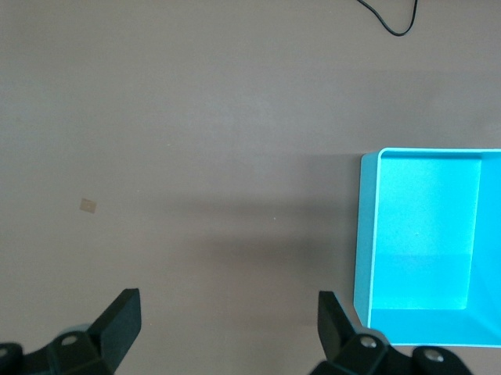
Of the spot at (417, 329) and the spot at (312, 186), the spot at (417, 329) is higher.
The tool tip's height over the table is 40.5 cm.
